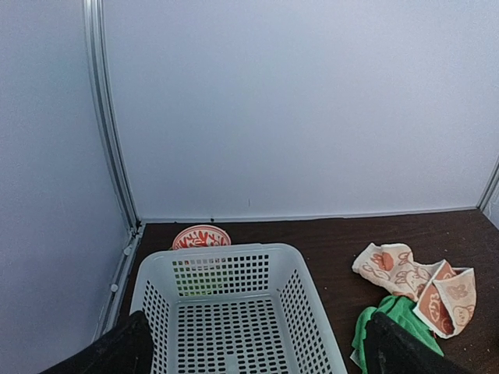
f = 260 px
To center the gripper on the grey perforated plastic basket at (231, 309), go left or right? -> left
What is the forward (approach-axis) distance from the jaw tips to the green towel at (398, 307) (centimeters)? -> approx. 21.7cm
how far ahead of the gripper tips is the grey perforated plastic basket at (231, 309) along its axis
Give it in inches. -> approx. 9.8in
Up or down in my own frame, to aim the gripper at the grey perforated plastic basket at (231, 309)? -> down
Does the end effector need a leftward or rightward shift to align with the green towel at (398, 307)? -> right
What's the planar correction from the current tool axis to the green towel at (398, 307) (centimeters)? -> 25.3cm right / 26.1cm down
